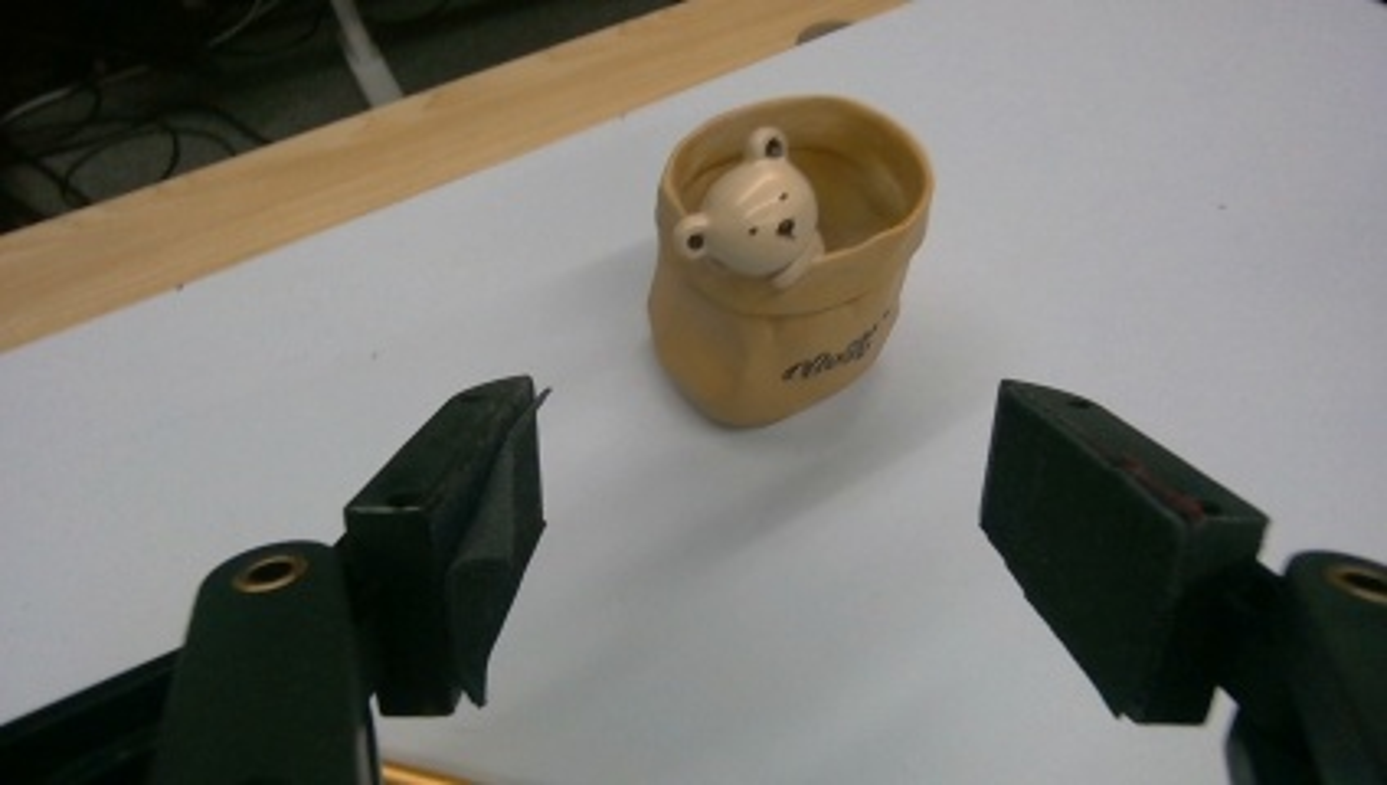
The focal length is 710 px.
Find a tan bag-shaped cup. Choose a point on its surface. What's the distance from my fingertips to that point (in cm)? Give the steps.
Where the fingertips would meet: pixel (754, 440), depth ≈ 11.4 cm
Tan bag-shaped cup: pixel (763, 348), depth ≈ 20.7 cm
Ahead = object depth - fingertip depth = 20.7 - 11.4 = 9.3 cm
Right of the fingertips ≈ 1.1 cm
Down from the fingertips ≈ -2.1 cm
Total distance = sqrt(ahead^2 + right^2 + down^2) = sqrt(9.3^2 + 1.1^2 + (-2.1)^2) = 9.6 cm
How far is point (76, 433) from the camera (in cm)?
24.7
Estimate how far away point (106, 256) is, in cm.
31.8
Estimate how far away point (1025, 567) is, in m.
0.092
